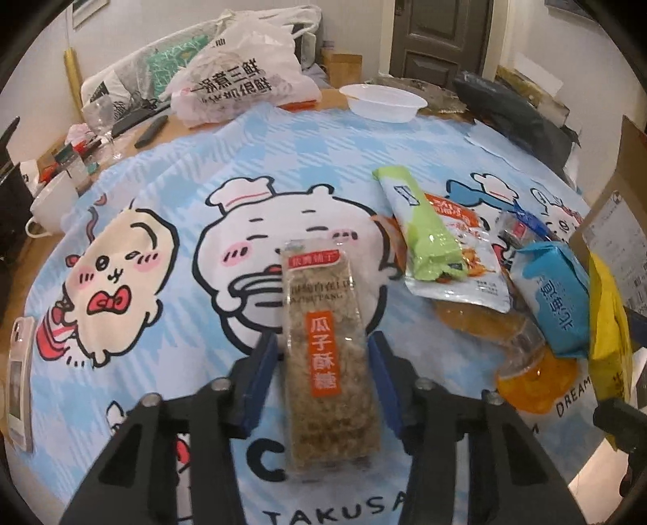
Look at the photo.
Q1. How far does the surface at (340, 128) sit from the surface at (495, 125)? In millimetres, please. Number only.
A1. 320

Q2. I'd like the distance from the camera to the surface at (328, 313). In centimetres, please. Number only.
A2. 13.0

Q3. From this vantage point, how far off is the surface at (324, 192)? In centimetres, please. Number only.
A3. 20.5

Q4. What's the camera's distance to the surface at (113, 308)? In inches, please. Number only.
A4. 5.3

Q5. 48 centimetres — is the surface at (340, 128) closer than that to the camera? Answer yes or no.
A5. yes

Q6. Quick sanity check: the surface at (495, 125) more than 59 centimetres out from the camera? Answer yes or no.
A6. no

